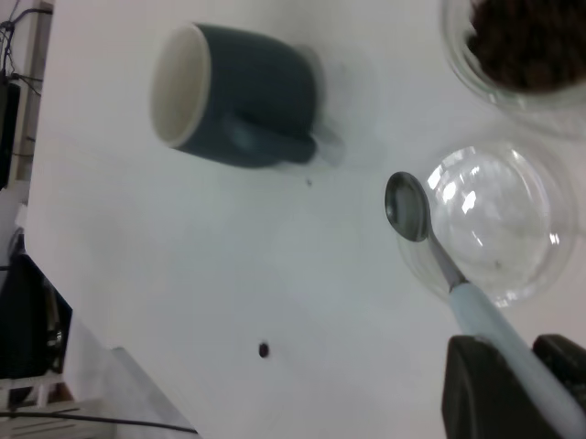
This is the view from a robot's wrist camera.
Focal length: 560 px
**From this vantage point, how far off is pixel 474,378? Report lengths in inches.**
4.0 inches

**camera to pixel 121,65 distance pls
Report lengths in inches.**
25.9 inches

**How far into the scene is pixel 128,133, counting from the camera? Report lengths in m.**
0.631 metres

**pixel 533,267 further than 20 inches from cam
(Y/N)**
N

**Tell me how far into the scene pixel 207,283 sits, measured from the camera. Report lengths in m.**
0.484 metres

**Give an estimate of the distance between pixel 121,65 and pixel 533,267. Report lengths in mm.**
544 millimetres

